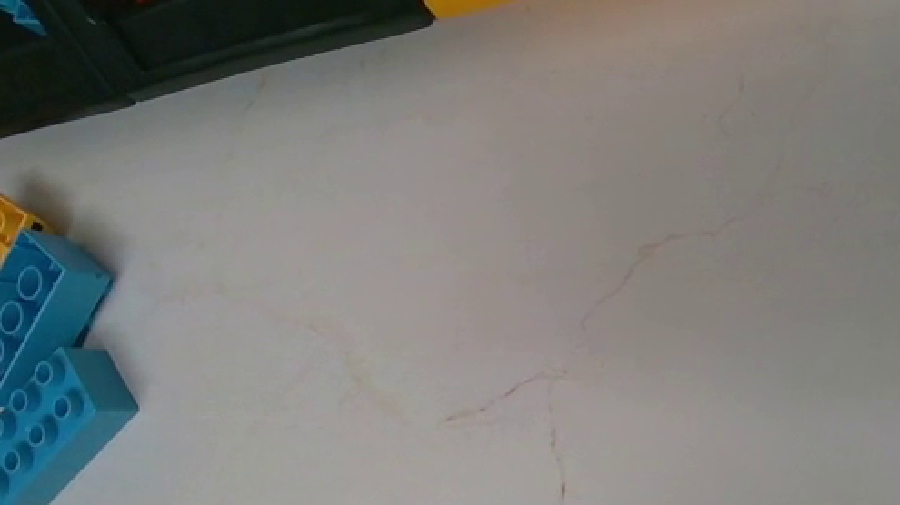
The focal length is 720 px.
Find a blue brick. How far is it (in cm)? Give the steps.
Location: (59, 420)
Edge pixels: (13, 394), (85, 464)
Apparent size = sqrt((85 - 13)^2 + (464 - 394)^2) = 100 px
Physical size: about 3.7 cm
Distance from the camera = focal length * physical size / apparent size = 720 * 3.7 / 100 = 26.6 cm
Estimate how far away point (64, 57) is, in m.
0.24
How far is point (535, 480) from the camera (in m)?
0.22
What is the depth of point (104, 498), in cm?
28.5
